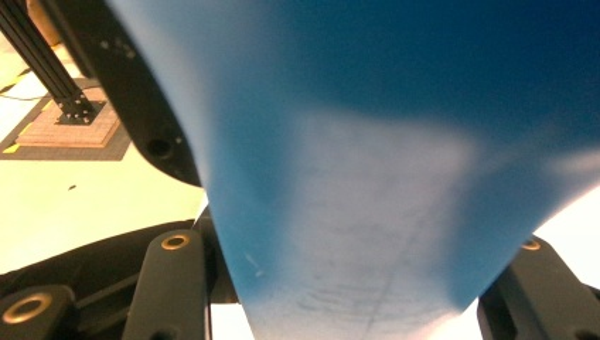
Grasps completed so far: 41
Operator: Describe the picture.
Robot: A blurry, shiny blue object fills much of a close-up view between dark gripper parts, with a black post standing on a base at the upper left.
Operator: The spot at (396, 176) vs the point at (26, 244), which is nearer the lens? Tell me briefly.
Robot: The spot at (396, 176).
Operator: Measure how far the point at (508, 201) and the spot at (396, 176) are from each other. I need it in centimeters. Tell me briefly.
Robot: Just about 1.9 centimeters.
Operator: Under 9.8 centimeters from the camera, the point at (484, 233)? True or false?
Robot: true
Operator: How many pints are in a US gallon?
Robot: There are 8 pints in a US gallon.
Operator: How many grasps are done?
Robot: 41 grasps
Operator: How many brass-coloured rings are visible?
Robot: Three
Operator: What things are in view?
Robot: A blurry blue object, dark gripper parts, a black post on a base, a pale surface
